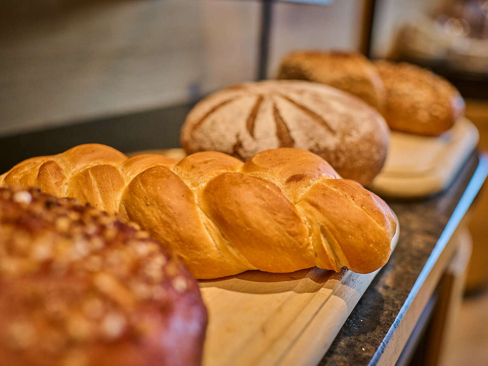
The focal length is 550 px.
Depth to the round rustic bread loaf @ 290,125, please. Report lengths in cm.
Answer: I'd say 62.7 cm.
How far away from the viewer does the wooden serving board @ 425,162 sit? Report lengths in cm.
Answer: Estimated at 74.6 cm.
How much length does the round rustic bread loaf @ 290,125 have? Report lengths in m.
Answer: It's 0.235 m long.
